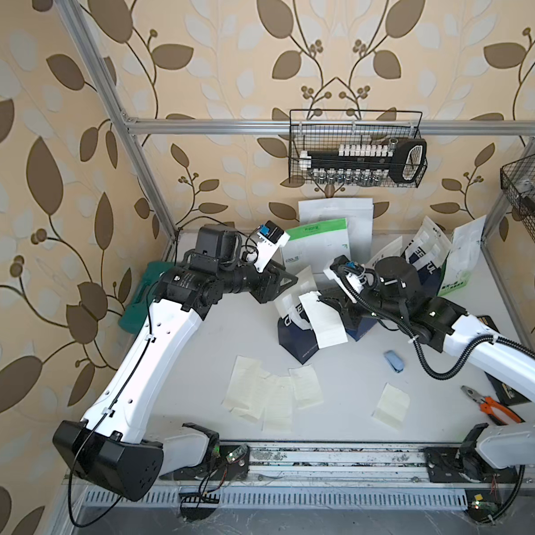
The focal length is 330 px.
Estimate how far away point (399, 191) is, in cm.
111.5
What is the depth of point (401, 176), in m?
0.895
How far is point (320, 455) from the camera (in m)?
0.769
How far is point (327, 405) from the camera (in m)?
0.842
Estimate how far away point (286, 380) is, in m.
0.882
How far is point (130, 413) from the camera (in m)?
0.399
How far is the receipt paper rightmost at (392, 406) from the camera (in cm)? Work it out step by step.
Real span: about 9.0 cm
Endpoints: (385, 422), (400, 390)
Apparent span = sqrt((400 - 385)^2 + (422 - 390)^2) = 35 px
Distance from the camera = focal length * real span / apparent span = 330 * 9.0 / 35 = 84.9 cm
